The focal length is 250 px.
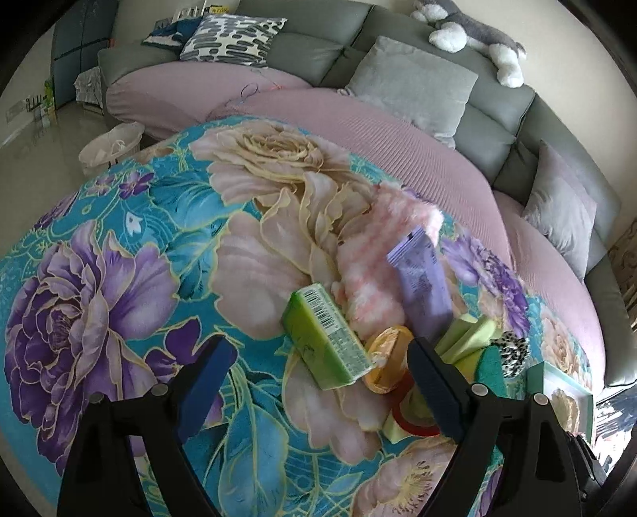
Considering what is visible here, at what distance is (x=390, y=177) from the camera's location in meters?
0.356

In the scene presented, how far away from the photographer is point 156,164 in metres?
0.221

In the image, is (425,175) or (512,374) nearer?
(512,374)

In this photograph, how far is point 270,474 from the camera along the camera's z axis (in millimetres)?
115

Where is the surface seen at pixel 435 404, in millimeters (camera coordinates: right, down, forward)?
(46, 51, 78)

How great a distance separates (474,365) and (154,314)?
23.2cm

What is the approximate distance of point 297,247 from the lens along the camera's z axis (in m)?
0.214

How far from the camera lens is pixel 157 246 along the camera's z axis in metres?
0.176

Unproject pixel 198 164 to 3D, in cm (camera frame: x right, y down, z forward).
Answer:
(-13.6, -12.6, 23.6)

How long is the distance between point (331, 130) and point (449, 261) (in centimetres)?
32.3

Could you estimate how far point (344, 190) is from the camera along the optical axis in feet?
0.932

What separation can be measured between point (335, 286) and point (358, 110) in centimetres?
55.4

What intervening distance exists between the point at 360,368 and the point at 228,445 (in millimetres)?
97

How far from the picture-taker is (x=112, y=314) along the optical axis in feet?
0.443

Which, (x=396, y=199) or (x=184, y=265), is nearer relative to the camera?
(x=184, y=265)

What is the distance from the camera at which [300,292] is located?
0.478 ft

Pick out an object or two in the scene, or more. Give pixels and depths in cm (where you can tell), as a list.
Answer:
- green box (327, 338): 13.6 cm
- floral cloth (119, 247): 16.1 cm
- red tape ring (410, 417)
- pink fluffy sock (374, 254): 20.9 cm
- grey sofa (318, 43)
- orange lid (388, 358): 16.0 cm

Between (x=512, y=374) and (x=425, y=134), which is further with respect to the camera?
(x=425, y=134)
